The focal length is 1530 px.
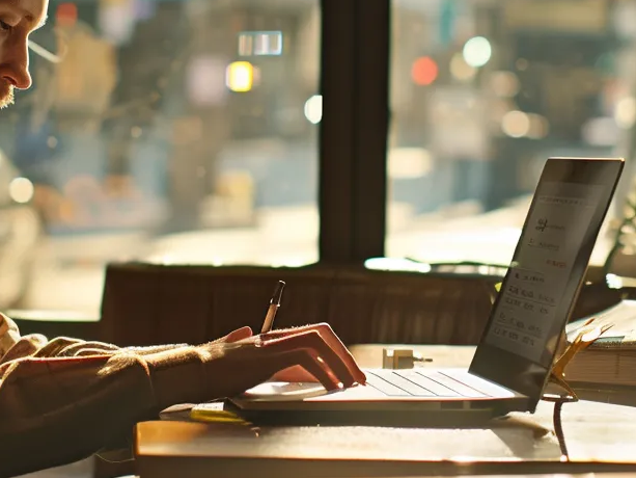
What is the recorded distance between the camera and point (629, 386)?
6.04 ft

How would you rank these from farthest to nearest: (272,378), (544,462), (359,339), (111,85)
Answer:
(111,85)
(359,339)
(272,378)
(544,462)

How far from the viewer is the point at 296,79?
391 cm

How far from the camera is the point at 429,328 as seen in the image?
3.06 m

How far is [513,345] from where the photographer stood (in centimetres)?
169

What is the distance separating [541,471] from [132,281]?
1.90 m

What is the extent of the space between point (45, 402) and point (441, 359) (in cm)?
74

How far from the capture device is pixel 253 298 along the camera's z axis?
10.2ft

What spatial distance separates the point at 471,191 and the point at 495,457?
264cm

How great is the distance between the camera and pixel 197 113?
3.94 m

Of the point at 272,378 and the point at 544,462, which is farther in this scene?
the point at 272,378

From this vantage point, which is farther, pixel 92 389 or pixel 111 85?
pixel 111 85

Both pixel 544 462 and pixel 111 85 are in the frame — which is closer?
pixel 544 462

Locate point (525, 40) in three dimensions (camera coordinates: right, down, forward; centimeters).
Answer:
(53, -51, 393)

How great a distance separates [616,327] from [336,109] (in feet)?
6.50

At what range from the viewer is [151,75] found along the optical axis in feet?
12.8

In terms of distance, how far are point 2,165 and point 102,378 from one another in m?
2.53

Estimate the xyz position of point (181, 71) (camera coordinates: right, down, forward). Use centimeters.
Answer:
(-35, -43, 392)

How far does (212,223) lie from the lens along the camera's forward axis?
3973 millimetres

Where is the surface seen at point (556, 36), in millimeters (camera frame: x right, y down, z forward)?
(615, -520, 3938)

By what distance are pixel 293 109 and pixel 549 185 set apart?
221cm

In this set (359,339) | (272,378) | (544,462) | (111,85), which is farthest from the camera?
(111,85)

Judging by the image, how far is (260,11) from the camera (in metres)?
3.90
